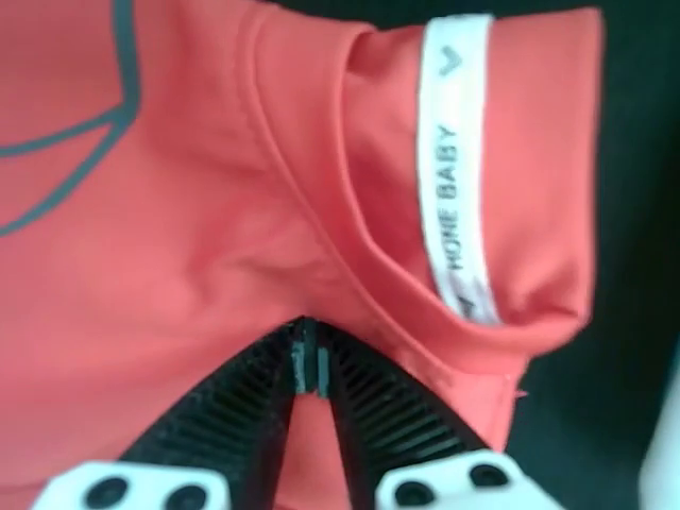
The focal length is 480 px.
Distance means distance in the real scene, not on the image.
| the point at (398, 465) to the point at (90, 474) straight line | 0.05 metres |
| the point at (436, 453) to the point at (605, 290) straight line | 0.07 metres |
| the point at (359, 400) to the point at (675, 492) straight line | 0.08 metres |
